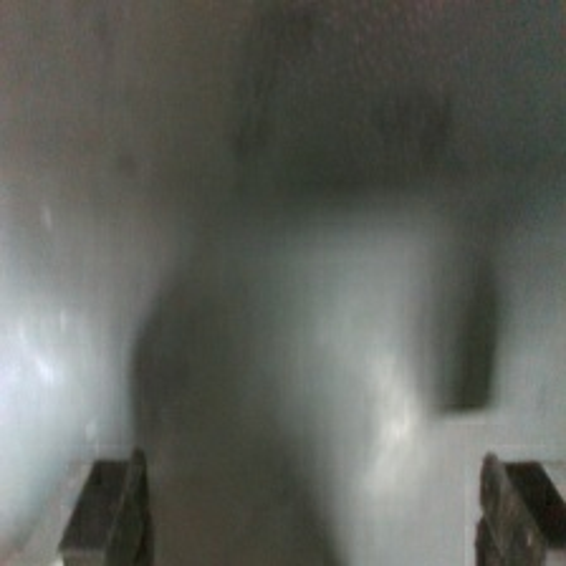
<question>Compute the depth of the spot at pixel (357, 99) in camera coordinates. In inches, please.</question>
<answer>3.0in</answer>
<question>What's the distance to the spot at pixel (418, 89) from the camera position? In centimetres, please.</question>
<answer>7.7cm</answer>
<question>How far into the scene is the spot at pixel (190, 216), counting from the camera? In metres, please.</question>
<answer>0.081m</answer>
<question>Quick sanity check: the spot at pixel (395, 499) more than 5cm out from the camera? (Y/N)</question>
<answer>Y</answer>
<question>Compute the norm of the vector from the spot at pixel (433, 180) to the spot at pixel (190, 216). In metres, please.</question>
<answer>0.050m</answer>
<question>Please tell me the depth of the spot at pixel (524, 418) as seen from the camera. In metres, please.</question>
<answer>0.096m</answer>
